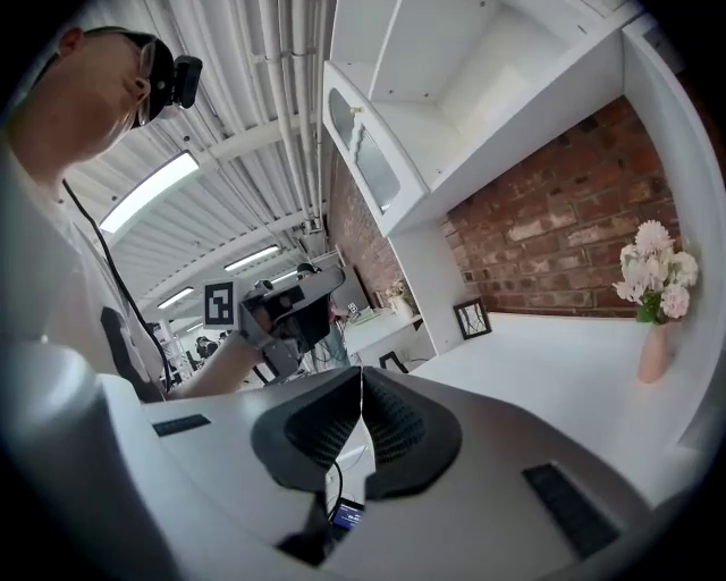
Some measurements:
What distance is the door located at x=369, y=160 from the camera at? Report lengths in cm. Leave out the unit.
49.7
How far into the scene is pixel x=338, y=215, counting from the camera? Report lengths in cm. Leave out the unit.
246.2
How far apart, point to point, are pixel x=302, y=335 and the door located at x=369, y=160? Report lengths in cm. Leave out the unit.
56.2
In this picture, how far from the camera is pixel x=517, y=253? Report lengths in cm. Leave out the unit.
44.8
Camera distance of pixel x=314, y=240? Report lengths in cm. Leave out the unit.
374.3
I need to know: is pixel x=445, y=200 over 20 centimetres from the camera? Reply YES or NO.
YES.
